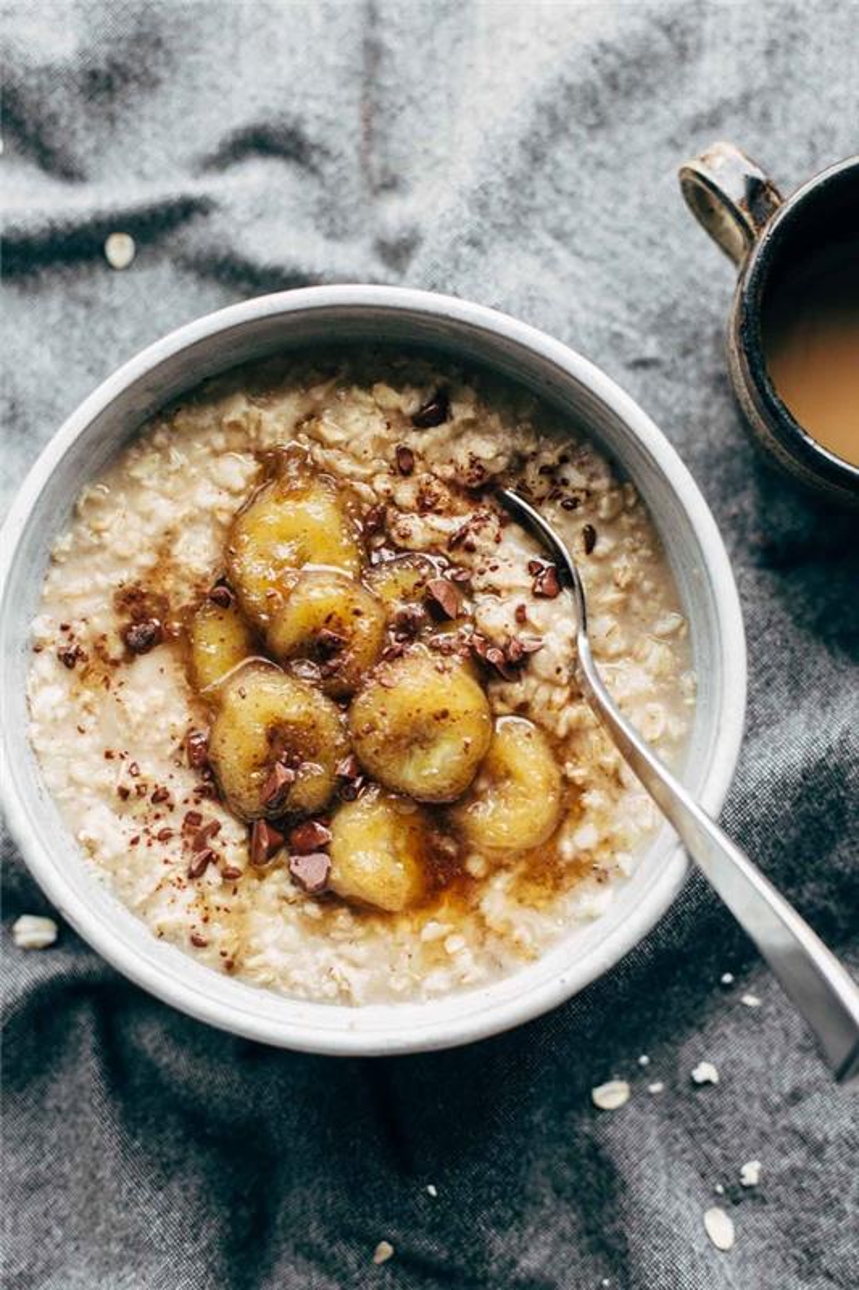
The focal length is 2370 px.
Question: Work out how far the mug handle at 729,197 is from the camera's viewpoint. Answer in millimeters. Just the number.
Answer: 505

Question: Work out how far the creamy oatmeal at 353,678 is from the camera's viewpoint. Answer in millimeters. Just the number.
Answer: 493

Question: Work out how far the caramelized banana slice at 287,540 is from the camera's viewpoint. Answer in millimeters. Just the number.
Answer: 493

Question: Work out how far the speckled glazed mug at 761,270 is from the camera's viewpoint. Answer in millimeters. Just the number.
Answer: 505

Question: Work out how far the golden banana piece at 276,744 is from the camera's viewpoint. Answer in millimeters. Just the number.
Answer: 489

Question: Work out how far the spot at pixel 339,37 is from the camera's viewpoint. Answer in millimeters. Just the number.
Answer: 557

